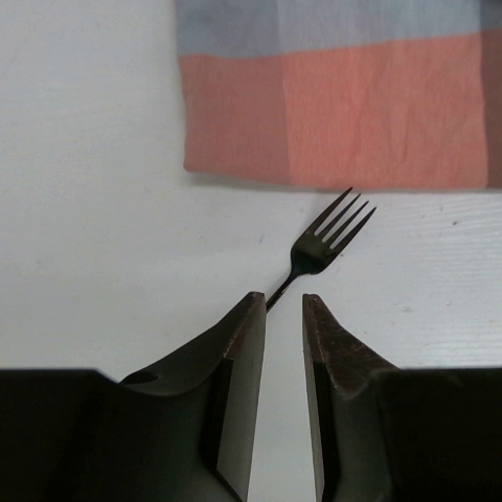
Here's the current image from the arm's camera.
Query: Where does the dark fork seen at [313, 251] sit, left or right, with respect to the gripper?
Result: Right
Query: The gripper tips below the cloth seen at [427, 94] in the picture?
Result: Yes
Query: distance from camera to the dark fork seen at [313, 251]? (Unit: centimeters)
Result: 24 centimeters
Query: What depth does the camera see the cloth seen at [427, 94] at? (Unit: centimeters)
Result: 21 centimeters
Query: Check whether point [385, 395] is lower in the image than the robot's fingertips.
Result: Yes
